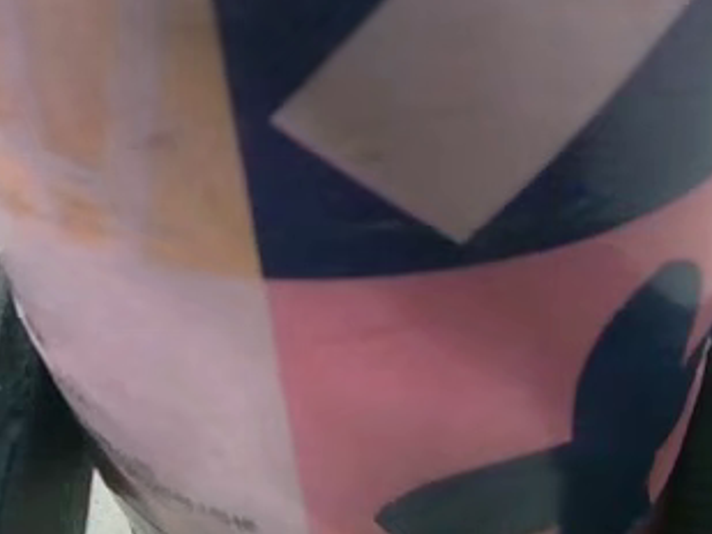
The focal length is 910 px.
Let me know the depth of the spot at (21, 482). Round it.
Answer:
6 cm.
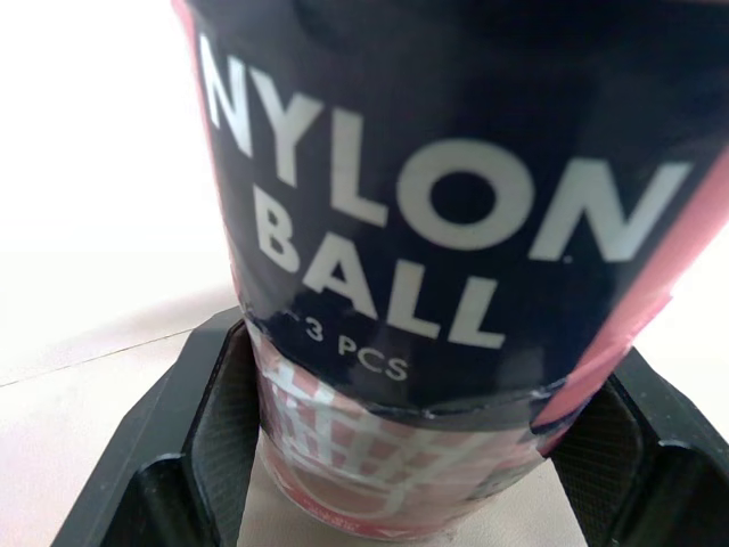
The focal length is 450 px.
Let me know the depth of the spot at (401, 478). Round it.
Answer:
6 cm.
